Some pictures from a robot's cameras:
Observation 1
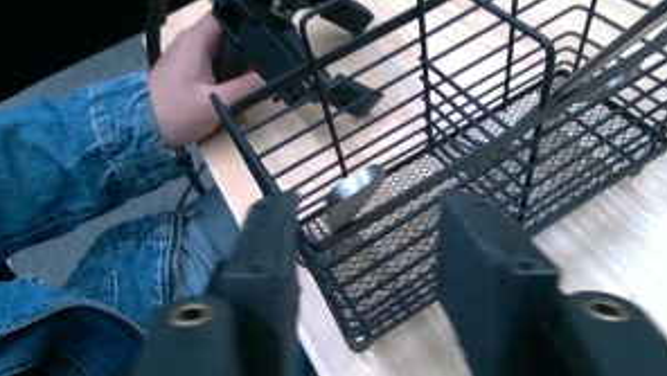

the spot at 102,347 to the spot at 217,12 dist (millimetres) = 222
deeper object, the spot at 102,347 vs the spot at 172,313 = spot at 102,347
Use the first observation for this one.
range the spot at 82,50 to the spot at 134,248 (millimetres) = 1303
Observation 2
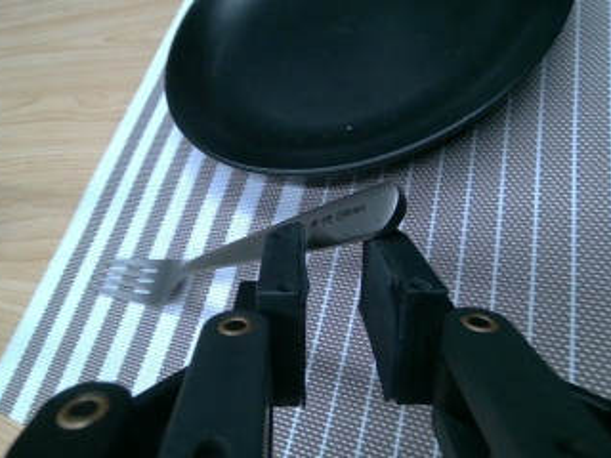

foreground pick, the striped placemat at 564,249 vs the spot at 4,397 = striped placemat at 564,249
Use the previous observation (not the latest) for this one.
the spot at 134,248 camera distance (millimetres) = 389
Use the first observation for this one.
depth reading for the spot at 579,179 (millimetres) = 276
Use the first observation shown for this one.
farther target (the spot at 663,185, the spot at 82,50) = spot at 82,50
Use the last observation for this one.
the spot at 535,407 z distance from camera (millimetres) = 52
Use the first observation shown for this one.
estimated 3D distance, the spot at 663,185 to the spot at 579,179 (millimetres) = 50
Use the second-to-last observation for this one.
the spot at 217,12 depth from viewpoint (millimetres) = 319
